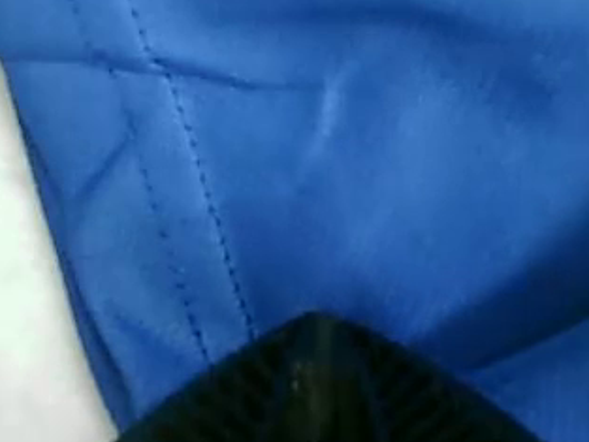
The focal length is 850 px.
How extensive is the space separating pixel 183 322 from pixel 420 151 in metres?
0.04

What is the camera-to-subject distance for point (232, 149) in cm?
12.4

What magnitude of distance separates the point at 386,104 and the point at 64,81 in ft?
0.15

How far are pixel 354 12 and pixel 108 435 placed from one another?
0.08 metres

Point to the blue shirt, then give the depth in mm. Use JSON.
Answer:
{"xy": [493, 31], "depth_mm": 118}

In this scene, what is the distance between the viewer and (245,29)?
0.397 ft

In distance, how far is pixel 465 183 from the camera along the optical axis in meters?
0.12

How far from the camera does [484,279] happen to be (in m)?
0.12

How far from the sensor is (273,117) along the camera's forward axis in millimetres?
123

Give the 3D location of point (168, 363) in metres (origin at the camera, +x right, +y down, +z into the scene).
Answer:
(-0.018, 0.020, 0.124)

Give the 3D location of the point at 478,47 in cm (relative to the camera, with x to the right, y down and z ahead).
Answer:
(2.6, -2.5, 11.9)

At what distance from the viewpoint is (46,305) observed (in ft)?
0.45

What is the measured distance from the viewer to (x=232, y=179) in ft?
0.41

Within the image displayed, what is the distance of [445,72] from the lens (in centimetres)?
12.0
